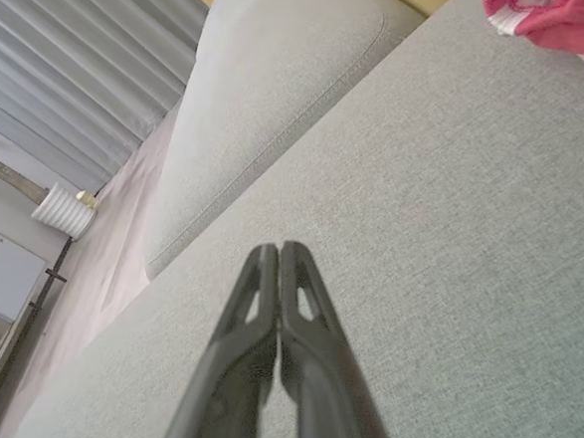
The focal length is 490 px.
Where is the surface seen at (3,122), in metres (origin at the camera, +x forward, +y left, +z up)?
(3.957, 2.399, 0.799)

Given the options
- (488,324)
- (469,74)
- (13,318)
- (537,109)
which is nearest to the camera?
(488,324)

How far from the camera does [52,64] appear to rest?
3734 millimetres

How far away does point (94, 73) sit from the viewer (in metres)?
3.81

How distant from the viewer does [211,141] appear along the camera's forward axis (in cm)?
77.3

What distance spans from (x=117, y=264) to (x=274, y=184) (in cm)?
207.0

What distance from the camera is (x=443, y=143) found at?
0.28 metres

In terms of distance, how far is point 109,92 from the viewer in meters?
3.90

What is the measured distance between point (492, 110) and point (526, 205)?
0.07 m

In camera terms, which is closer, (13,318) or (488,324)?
(488,324)

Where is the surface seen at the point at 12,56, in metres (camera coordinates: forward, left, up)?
(3.671, 2.158, 1.257)

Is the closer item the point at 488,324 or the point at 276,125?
the point at 488,324

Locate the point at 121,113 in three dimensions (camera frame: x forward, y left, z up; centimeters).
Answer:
(400.6, 141.3, 87.1)

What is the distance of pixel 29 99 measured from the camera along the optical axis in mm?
3865

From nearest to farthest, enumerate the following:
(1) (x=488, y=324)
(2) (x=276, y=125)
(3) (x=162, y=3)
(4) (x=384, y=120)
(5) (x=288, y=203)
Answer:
(1) (x=488, y=324) → (4) (x=384, y=120) → (5) (x=288, y=203) → (2) (x=276, y=125) → (3) (x=162, y=3)

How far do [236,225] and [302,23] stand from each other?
1.532 feet

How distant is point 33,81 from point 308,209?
164.02 inches

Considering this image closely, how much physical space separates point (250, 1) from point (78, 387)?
3.853 feet

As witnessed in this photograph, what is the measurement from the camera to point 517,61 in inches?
10.89

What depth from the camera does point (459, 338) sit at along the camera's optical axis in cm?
20.3

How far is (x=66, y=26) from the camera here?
141.65 inches

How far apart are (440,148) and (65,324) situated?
8.214 feet

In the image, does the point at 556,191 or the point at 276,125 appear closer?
the point at 556,191
